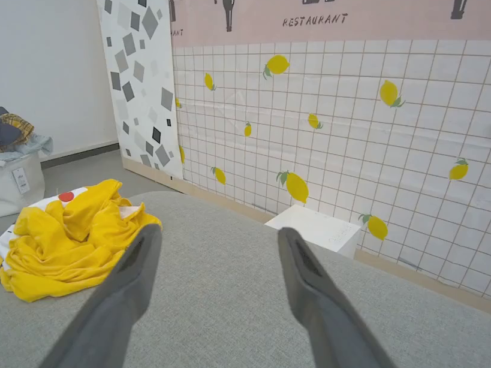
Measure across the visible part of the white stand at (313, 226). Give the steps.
Actual span ≈ 22.7 cm
Edge pixels: (279, 214), (356, 242)
Span in pixels = √((356 − 279)² + (242 − 214)²) = 82 px
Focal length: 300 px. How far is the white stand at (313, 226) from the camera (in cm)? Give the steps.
Distance from the camera = focal length × actual span / span in pixels = 300 × 22.7 / 82 = 83.0 cm
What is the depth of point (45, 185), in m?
1.620
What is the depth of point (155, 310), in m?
0.301
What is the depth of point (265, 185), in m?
1.049
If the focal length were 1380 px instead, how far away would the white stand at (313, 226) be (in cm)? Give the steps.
Distance from the camera = focal length × actual span / span in pixels = 1380 × 22.7 / 82 = 382.0 cm
